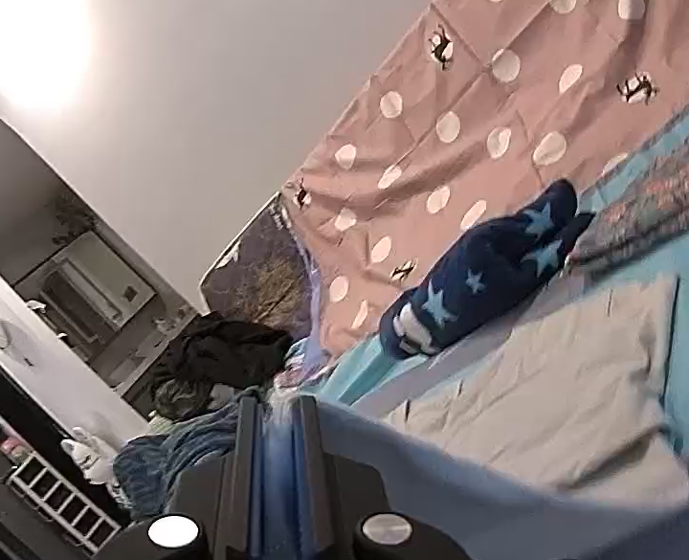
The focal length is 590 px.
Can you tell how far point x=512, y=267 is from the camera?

The depth is 64 centimeters.

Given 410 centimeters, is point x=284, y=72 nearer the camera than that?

Yep.

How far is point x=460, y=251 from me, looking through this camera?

Roughly 67 centimeters.

